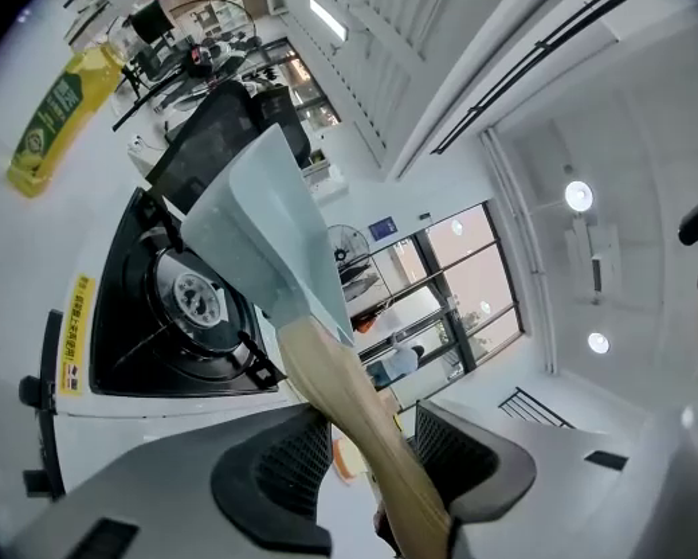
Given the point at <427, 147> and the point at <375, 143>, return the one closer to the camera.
the point at <427, 147>
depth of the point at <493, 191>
12.1 feet
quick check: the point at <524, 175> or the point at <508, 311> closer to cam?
the point at <524, 175>
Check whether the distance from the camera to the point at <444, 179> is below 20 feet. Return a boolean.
true
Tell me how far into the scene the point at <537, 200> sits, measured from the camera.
11.0 feet
